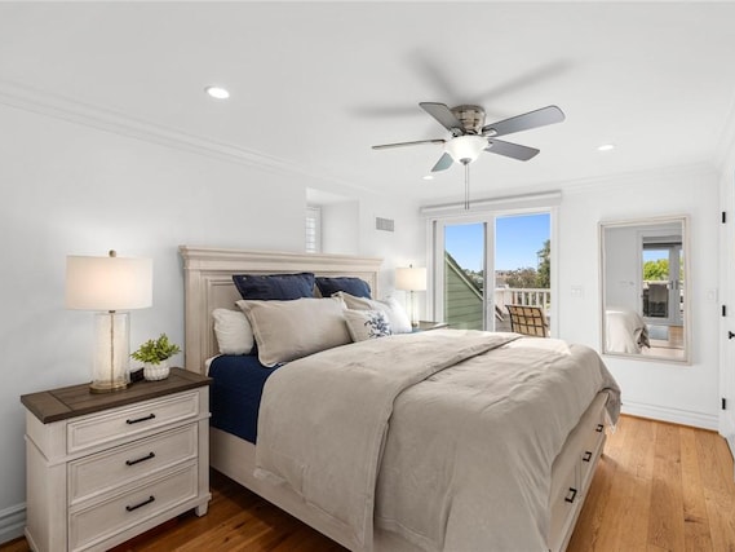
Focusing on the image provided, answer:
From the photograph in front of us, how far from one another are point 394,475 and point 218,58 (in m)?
2.03

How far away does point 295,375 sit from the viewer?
2.09 m

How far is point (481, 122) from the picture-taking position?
7.82 ft

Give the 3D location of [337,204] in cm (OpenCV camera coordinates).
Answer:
(-33, -81, 453)

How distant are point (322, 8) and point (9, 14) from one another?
1267 millimetres

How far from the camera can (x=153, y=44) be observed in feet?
5.93

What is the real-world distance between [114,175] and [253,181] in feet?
3.39

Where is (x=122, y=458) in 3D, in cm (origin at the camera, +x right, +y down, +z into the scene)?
(-122, 90, 201)

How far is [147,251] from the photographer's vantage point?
273cm

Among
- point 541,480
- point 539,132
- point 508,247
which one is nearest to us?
point 541,480

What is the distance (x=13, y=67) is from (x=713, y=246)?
510 centimetres

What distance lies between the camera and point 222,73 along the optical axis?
2043 mm

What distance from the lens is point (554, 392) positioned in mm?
1811

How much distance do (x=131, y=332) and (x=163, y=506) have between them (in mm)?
1077

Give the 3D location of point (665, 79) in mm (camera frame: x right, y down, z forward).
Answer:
(1564, -1029, 1995)

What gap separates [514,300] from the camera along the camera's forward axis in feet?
16.5

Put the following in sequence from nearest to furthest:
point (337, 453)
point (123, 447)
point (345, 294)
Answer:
point (337, 453) → point (123, 447) → point (345, 294)

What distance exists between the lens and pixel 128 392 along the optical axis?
2.09 meters

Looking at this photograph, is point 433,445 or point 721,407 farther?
point 721,407

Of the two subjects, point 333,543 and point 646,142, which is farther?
point 646,142

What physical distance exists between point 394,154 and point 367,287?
125 centimetres

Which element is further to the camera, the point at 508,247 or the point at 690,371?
the point at 508,247

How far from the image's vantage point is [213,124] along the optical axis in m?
2.71
